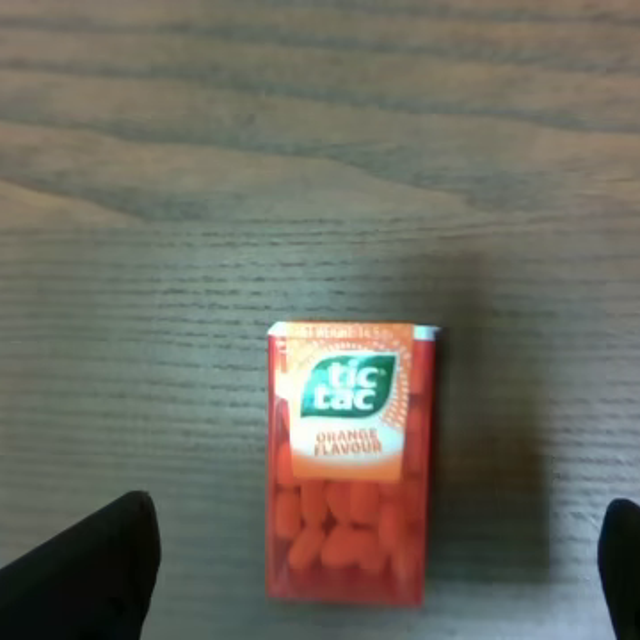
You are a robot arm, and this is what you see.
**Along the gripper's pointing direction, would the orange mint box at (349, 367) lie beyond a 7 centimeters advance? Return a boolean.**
false

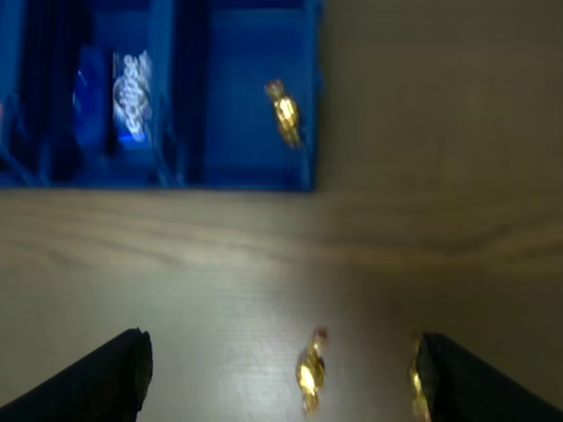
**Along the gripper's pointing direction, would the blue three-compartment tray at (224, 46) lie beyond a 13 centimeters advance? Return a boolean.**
true

